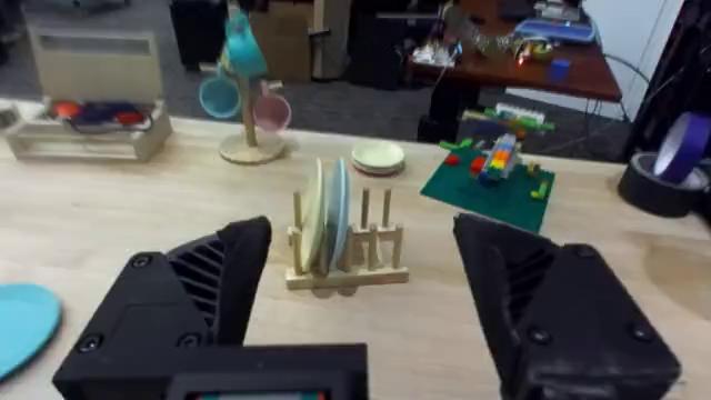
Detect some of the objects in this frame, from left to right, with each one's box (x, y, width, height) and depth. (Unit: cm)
- light blue plate: [0, 283, 61, 97], 37.7 cm
- wooden box: [7, 29, 165, 132], 62.1 cm
- teal mug: [199, 66, 42, 53], 56.9 cm
- wooden mug tree: [220, 51, 66, 113], 63.5 cm
- teal mug: [226, 11, 42, 67], 51.1 cm
- pink mug: [252, 81, 40, 51], 60.2 cm
- cream plate: [301, 158, 25, 113], 38.6 cm
- light blue plate: [327, 158, 23, 112], 37.6 cm
- black tape roll: [618, 153, 91, 65], 55.5 cm
- purple tape roll: [653, 112, 58, 71], 52.4 cm

